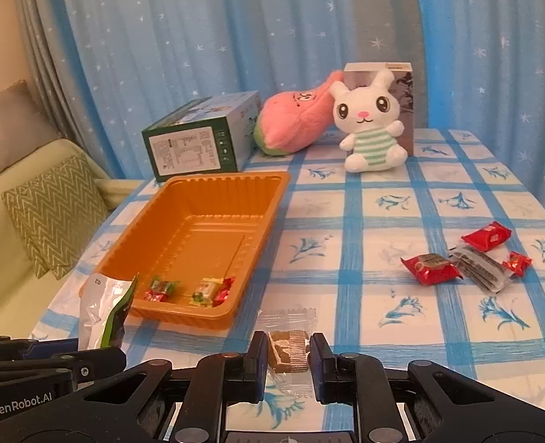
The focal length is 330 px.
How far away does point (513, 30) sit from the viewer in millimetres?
522

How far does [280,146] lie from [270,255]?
0.919 feet

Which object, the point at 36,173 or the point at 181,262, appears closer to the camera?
the point at 181,262

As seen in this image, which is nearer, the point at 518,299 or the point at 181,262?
the point at 518,299

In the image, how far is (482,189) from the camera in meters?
0.49

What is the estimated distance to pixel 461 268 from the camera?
0.35m

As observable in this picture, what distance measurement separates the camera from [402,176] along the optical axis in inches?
22.22

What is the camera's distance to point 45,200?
3.458ft

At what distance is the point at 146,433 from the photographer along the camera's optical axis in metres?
0.05

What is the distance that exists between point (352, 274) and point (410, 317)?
0.09 metres

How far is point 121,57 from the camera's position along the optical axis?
109.2 centimetres

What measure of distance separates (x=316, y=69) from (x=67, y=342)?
0.89 m

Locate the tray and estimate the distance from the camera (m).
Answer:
(219, 179), 0.518 m

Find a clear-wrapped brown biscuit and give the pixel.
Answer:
[288,343]

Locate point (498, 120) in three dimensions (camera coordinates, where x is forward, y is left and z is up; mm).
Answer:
(676, -568, 280)

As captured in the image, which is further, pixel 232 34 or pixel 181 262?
pixel 232 34

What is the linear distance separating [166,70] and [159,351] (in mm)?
1004

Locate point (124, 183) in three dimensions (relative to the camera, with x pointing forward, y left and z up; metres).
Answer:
(1.283, 0.613, 0.170)

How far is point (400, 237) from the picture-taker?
431mm
